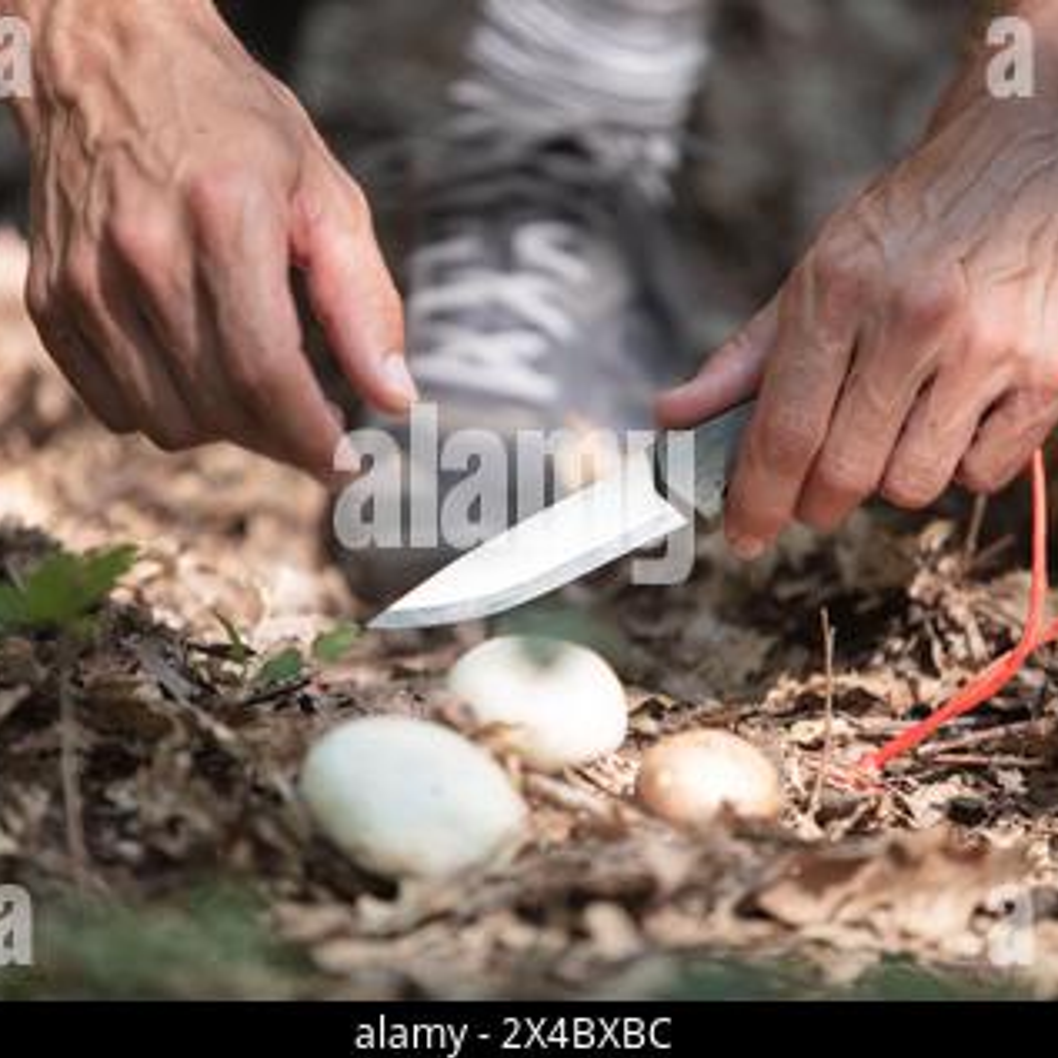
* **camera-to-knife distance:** 759mm.
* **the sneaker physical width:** 100mm.
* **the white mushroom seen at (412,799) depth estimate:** 648mm.
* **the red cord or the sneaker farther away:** The sneaker.
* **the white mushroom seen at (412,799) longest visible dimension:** 48mm.
